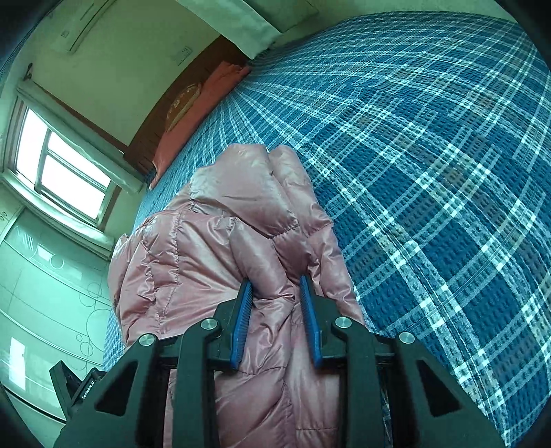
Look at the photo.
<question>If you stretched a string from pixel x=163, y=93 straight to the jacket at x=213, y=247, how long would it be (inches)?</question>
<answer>The distance is about 70.7 in.</answer>
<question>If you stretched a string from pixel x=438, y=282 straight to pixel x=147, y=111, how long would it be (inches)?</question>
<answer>The distance is about 76.9 in.</answer>
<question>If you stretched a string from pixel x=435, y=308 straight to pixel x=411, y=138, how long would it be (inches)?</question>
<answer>The distance is about 6.4 in.</answer>
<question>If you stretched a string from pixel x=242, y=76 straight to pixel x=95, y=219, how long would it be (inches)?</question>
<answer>The distance is about 86.6 in.</answer>
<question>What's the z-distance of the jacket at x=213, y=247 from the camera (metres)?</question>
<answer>Roughly 0.129 m.</answer>
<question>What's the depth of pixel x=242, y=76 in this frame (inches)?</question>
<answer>38.2 in from the camera.</answer>
